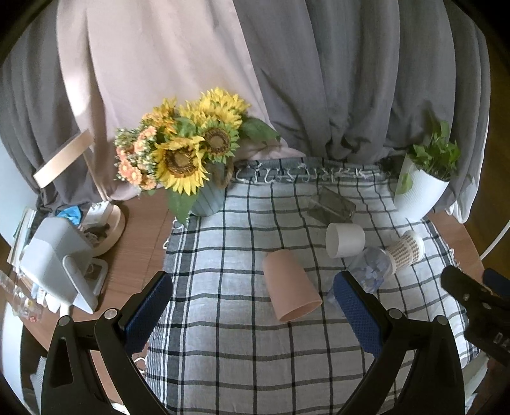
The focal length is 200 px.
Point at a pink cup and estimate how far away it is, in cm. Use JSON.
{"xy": [295, 297], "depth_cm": 26.3}
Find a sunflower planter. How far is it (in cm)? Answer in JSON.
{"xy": [183, 149], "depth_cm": 27.1}
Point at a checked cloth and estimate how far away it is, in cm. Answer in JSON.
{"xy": [220, 353], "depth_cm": 26.6}
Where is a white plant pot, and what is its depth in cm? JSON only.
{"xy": [418, 191], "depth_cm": 34.8}
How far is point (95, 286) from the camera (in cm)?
33.5
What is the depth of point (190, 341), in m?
0.28
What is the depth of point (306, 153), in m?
0.55
